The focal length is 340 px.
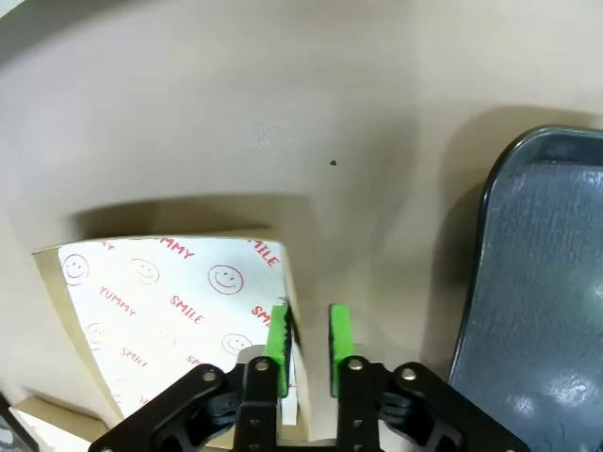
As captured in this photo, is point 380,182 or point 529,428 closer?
point 380,182

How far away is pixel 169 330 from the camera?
0.181 m

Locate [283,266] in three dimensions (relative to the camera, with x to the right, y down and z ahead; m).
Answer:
(-0.009, 0.015, 0.154)

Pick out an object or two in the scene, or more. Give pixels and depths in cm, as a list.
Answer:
- empty lined box (160, 302): 17.3 cm

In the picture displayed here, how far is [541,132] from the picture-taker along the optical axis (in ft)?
0.312

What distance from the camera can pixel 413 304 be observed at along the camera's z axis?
0.162 meters

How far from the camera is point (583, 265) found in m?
0.139

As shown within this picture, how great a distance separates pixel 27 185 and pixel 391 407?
0.213 metres

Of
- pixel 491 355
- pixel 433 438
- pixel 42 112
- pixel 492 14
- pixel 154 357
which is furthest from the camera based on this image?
pixel 154 357

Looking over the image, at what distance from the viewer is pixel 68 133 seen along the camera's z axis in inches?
5.45

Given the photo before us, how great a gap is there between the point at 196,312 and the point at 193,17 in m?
0.144

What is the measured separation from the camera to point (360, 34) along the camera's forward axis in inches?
4.49

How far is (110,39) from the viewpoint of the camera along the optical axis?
119 millimetres

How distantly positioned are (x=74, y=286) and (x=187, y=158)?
9.9cm

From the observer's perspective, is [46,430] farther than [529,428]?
Yes

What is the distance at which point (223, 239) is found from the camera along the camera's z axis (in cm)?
15.0

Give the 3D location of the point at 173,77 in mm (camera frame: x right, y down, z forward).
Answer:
(-54, -66, 126)

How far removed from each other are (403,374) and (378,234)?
6.9 centimetres
